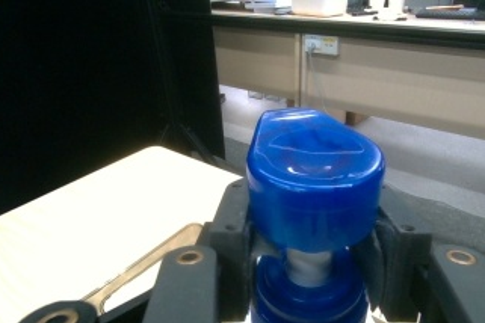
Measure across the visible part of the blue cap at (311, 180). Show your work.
Physical span: about 3.1 cm
Edges: (248, 169), (377, 193)
Span in pixels = sqrt((377 - 248)^2 + (193 - 169)^2) = 131 px
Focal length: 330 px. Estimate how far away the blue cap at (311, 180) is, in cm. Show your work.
Depth = focal length * physical span / span in pixels = 330 * 3.1 / 131 = 7.8 cm
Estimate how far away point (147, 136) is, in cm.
149.9
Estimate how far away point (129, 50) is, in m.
1.319
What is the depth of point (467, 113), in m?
1.300
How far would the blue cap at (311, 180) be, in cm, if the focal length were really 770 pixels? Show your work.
Depth = focal length * physical span / span in pixels = 770 * 3.1 / 131 = 18.2 cm
